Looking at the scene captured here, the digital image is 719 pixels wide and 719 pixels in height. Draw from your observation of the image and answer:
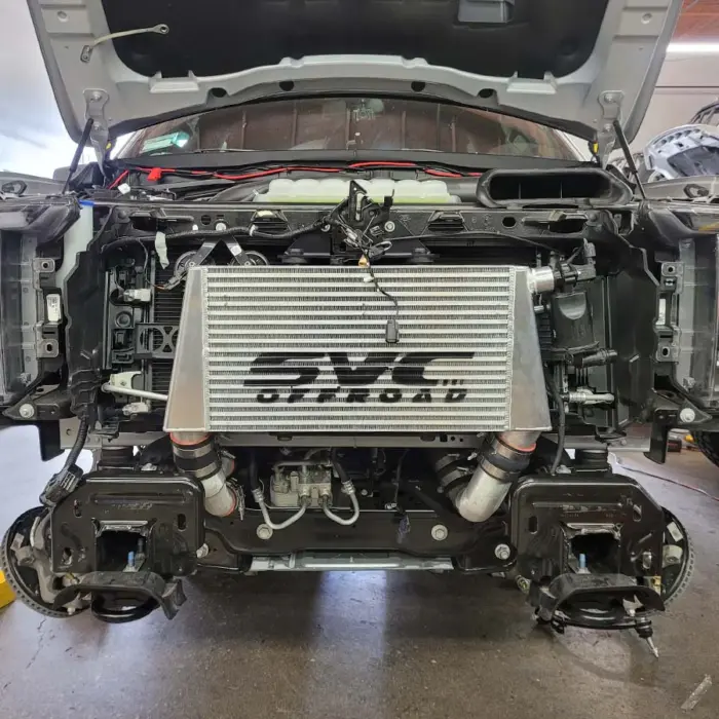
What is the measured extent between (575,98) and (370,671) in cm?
254

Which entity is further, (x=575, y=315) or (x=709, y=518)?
(x=709, y=518)

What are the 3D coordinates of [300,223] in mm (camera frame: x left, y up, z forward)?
(184, 425, 1729)

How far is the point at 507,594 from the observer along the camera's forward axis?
2.61 meters

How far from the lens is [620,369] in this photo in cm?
178

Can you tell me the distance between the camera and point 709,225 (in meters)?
1.62

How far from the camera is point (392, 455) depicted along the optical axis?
2.09 m

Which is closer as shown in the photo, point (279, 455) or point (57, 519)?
point (57, 519)

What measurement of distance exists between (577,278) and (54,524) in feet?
5.60

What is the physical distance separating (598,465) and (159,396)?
1430mm

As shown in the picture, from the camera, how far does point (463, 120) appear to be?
8.65 ft

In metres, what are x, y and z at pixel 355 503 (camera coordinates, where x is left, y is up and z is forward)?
(0.01, -0.49, 1.88)

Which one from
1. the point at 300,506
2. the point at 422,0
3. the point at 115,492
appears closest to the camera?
the point at 115,492

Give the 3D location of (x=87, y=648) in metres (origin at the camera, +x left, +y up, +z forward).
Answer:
(1.07, -1.13, 2.17)

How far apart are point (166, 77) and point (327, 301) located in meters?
1.66

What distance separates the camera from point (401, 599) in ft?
8.29

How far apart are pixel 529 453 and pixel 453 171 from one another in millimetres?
1334

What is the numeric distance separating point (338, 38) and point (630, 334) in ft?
5.79

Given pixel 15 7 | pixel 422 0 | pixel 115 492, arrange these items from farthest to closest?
pixel 15 7 > pixel 422 0 > pixel 115 492

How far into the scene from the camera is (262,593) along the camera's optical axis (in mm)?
2570

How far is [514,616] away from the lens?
2.42 m

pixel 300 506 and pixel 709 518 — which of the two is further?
pixel 709 518

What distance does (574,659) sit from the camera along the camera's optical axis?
6.99ft
